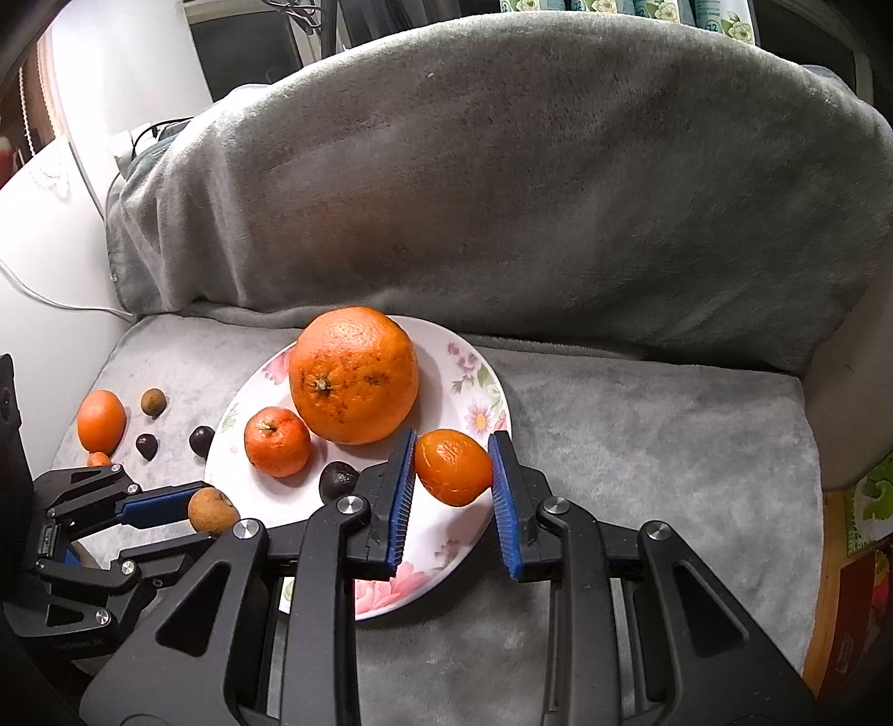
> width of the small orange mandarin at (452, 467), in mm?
around 28 mm
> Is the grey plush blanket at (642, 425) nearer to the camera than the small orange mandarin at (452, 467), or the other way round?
the small orange mandarin
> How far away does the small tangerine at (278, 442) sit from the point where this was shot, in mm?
around 165 mm
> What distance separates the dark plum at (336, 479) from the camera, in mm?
around 154 mm
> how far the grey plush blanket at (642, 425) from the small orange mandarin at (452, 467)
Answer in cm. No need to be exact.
around 12 cm
